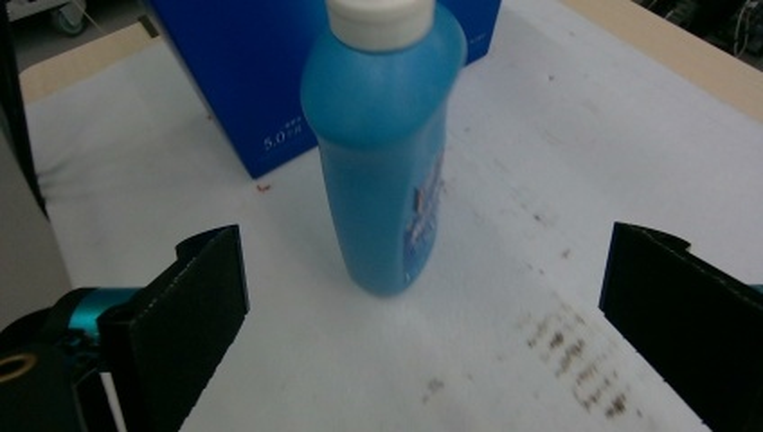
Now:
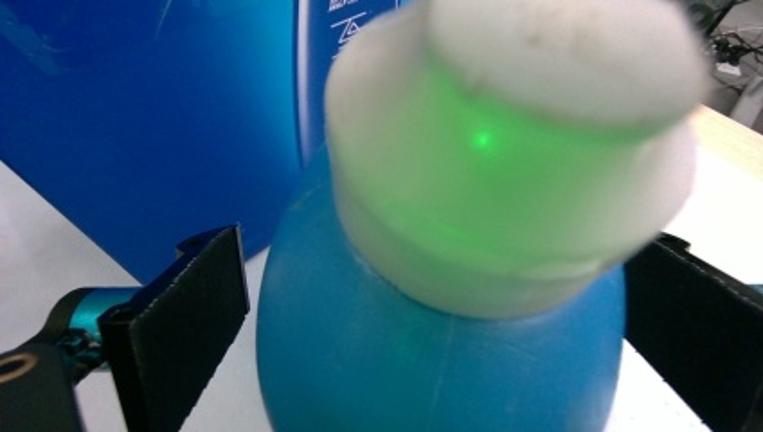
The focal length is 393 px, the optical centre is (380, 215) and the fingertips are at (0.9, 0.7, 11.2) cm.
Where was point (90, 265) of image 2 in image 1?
[216, 149]
